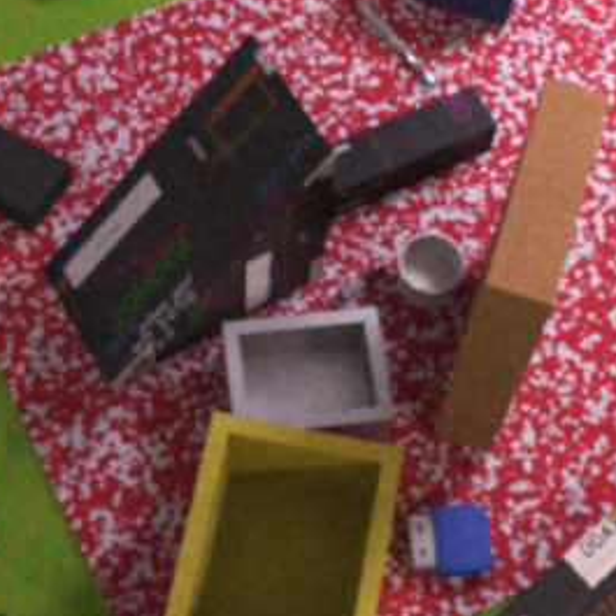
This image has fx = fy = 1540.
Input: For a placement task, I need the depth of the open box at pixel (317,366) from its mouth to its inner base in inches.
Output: 1.3 inches
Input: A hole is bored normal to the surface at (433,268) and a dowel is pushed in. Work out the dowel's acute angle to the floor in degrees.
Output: 89°
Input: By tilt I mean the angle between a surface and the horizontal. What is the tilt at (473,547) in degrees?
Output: 2°
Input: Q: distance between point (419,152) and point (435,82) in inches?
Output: 2.6 inches
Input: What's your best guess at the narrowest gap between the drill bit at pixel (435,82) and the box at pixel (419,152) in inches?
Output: 0.8 inches
